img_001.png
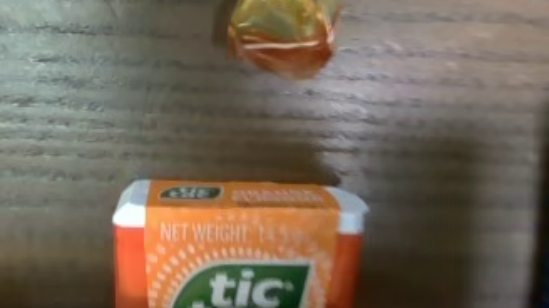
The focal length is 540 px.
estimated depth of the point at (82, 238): 8.9 centimeters
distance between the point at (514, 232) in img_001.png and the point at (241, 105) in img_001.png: 5.5 centimeters
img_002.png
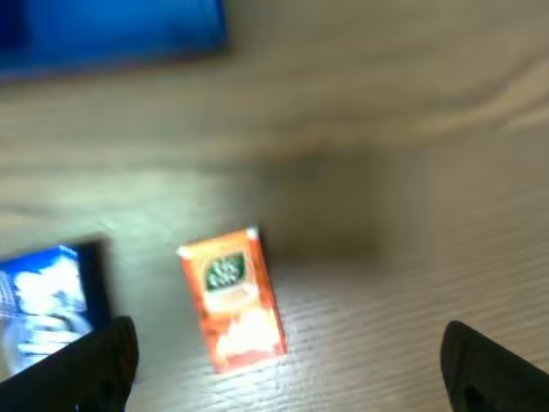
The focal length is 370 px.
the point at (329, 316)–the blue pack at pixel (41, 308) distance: 14.6 centimeters
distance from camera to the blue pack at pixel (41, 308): 17.4 centimeters
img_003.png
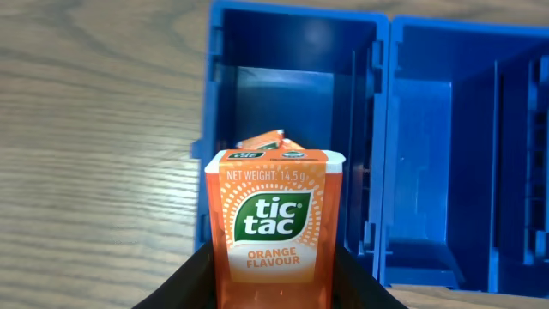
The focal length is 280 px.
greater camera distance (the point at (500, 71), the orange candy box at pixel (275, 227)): The point at (500, 71)
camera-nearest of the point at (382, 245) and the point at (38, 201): The point at (382, 245)
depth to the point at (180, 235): 22.4 centimeters
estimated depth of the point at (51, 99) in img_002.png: 19.3 centimeters
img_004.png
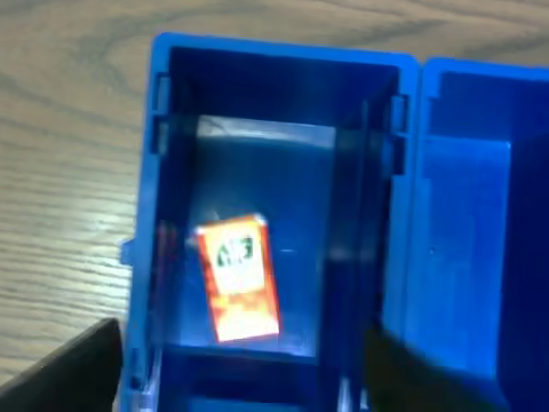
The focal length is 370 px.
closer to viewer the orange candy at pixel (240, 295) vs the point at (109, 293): The orange candy at pixel (240, 295)
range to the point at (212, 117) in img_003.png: 14.6 centimeters
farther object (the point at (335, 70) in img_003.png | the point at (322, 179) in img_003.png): The point at (335, 70) in img_003.png
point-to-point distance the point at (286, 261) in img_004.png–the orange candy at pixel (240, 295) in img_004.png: 4.6 centimeters
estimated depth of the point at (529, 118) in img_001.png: 10.0 centimeters
